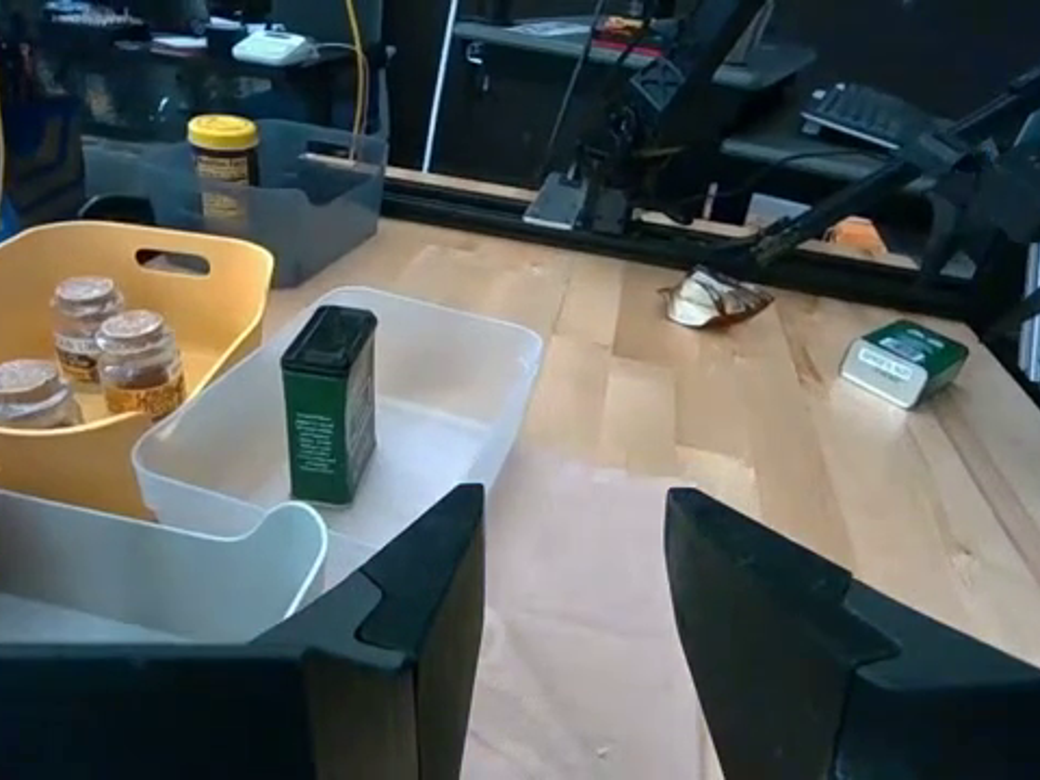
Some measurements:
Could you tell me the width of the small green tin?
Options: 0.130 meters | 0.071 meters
0.071 meters
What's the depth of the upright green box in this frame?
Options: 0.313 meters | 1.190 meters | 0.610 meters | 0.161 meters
0.313 meters
